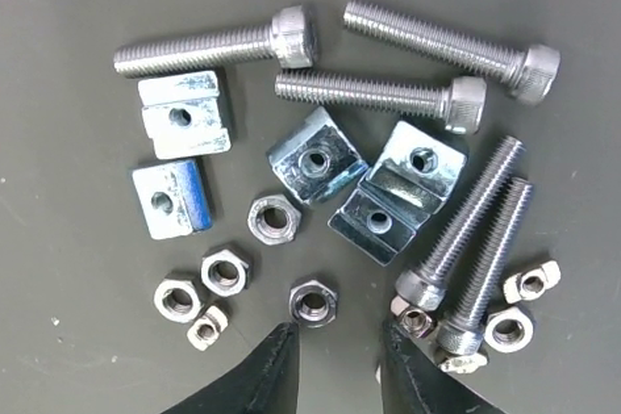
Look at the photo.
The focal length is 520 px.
If the stray nut at (212, 323) tows the small hex nut at (315, 301) behind it, which way is the pair heading in the image, left or right? left
Going left to right through the image, is the small hex nut at (315, 301) the first of the small hex nut at (315, 301) and the stray nut at (212, 323) you would count? no
